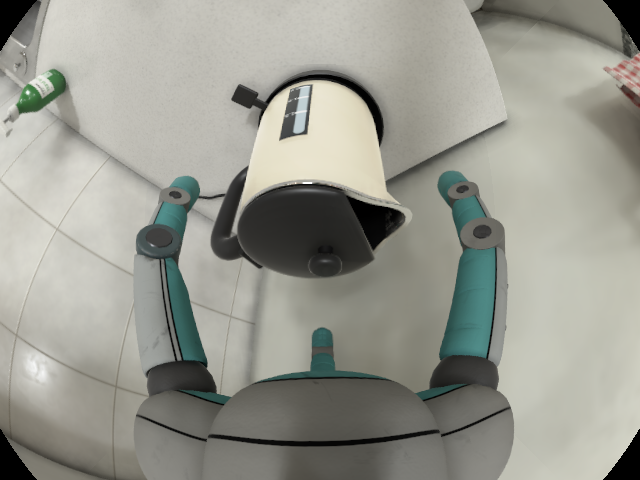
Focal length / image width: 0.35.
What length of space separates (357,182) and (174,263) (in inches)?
4.61

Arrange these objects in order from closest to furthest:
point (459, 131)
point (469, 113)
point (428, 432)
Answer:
point (428, 432) → point (469, 113) → point (459, 131)

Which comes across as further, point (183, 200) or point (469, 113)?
point (469, 113)

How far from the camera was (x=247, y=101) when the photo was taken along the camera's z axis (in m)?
0.233

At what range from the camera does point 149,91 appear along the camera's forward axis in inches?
8.84

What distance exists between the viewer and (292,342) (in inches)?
14.52

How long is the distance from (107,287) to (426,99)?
586 millimetres

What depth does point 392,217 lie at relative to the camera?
0.170 metres

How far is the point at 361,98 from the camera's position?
0.243 meters

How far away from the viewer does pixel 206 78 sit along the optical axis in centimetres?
23.0

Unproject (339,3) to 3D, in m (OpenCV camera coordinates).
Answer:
(0.023, -0.277, 0.155)

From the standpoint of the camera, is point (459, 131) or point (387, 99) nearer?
point (387, 99)

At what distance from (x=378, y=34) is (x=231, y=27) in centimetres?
18.4

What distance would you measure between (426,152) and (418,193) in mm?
75

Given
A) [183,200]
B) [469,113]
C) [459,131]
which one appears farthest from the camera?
[459,131]

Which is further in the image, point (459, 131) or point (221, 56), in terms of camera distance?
point (459, 131)

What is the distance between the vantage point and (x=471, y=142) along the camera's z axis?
0.971 feet

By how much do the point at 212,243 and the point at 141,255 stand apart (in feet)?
0.527

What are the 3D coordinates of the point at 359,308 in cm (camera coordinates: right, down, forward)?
(5.8, 10.0, 31.4)

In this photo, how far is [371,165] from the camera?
0.544ft

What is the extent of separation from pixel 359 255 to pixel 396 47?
266 mm

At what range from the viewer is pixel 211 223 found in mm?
479

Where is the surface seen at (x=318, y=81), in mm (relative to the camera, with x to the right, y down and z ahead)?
(-2, -186, 218)
